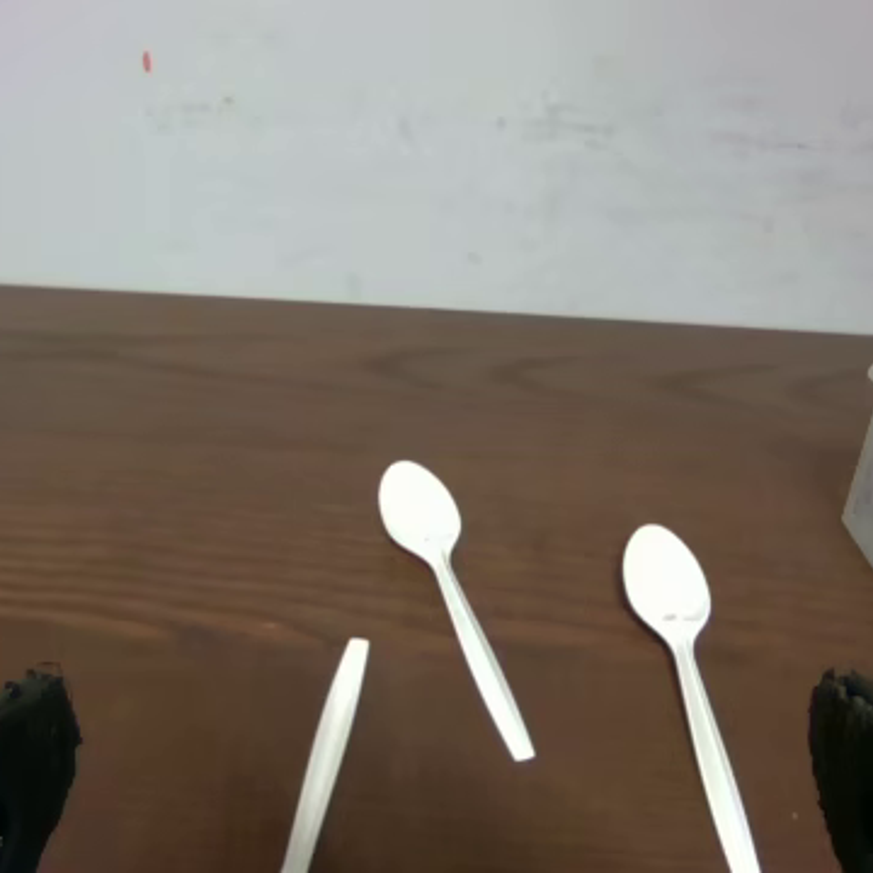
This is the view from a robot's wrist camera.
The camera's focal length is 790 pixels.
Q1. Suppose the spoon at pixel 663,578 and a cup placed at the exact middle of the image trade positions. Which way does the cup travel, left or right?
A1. right

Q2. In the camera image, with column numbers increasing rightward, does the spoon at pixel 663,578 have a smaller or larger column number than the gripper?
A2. larger

